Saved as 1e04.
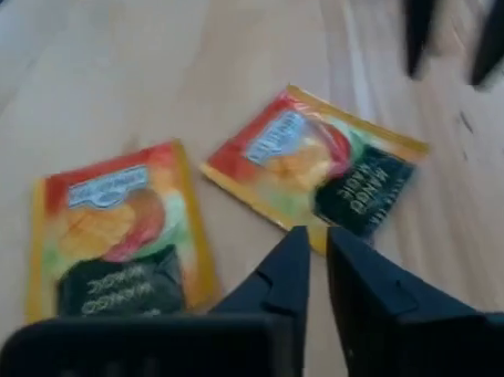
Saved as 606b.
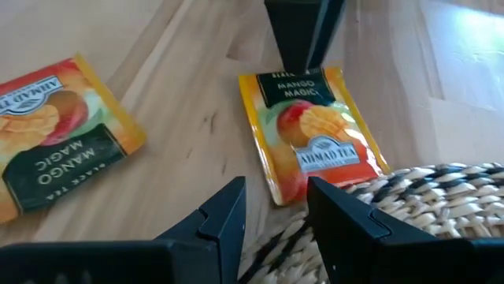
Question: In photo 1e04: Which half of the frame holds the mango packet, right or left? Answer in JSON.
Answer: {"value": "left"}

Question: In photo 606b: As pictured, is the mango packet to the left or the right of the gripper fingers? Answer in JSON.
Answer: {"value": "left"}

